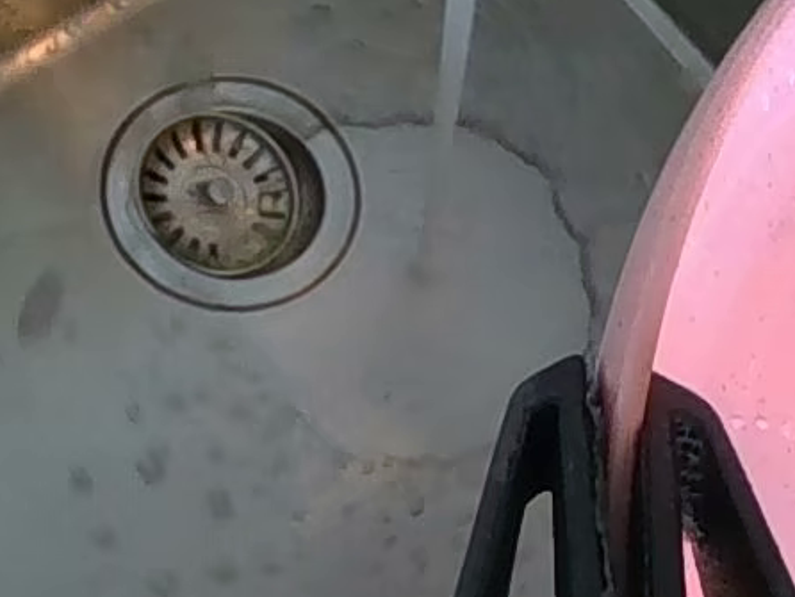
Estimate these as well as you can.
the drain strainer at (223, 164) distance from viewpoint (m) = 0.550
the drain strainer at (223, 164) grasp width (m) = 0.116
